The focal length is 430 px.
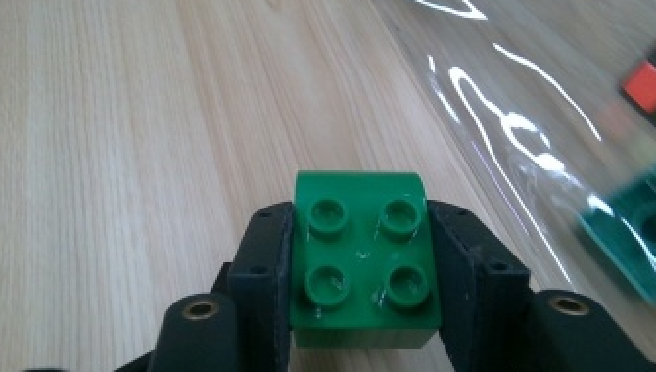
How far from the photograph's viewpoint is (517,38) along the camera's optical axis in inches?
7.56

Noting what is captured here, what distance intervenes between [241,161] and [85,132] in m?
0.058

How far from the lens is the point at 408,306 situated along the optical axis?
0.266 ft

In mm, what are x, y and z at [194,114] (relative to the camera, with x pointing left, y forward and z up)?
(50, 160, 27)

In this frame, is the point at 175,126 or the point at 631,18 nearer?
the point at 175,126

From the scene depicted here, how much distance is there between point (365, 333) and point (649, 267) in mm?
100

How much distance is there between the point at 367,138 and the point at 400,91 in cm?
2.8

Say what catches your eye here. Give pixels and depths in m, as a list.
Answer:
- green four-stud brick [361, 257]: 0.088 m

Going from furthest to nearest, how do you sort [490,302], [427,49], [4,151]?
[427,49] > [4,151] > [490,302]

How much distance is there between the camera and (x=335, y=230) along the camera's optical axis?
8.8 centimetres

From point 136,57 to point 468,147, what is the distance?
0.136m

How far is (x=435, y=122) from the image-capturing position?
0.164 meters

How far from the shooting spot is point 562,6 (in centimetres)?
20.5

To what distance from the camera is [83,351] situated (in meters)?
0.114

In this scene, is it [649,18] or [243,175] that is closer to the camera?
[243,175]

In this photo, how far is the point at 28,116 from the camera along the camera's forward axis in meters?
0.155

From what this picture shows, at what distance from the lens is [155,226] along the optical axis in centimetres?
13.5

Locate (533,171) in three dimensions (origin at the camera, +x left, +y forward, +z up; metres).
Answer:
(-0.074, 0.155, 0.005)
